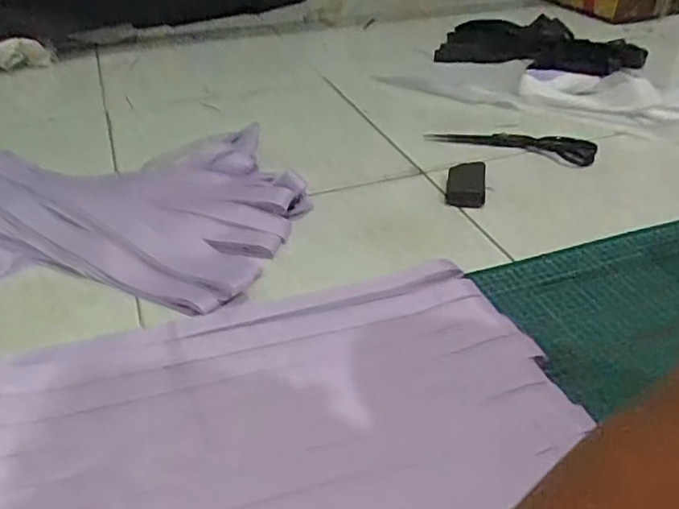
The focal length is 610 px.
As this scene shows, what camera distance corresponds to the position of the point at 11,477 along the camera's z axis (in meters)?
0.431

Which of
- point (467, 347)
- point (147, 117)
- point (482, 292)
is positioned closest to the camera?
point (467, 347)

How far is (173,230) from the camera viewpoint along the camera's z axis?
0.664 meters

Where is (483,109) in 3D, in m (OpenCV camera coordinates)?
(0.234, -0.236, 0.989)

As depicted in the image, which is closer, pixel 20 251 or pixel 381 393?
pixel 381 393

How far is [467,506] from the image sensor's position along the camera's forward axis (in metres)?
0.412

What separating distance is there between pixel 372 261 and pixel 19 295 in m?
0.373

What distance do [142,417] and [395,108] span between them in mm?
643

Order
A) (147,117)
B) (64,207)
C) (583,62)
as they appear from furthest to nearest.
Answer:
(583,62), (147,117), (64,207)

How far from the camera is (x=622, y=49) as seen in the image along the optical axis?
119.4 centimetres

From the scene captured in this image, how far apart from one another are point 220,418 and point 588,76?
0.930 meters

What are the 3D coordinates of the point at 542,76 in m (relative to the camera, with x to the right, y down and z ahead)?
(0.358, -0.313, 1.072)

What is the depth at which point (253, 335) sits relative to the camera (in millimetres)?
555

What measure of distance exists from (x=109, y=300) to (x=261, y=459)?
27.1cm

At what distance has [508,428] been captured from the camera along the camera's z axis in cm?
46.4

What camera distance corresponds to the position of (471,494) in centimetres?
41.9

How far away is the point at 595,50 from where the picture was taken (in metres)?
1.179

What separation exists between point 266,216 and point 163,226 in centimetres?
11.6

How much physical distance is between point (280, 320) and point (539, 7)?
112.0 cm

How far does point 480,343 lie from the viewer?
54.1 cm

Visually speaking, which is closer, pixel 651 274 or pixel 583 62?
pixel 651 274

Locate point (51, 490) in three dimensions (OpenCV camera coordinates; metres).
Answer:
(-0.202, 0.165, 0.425)
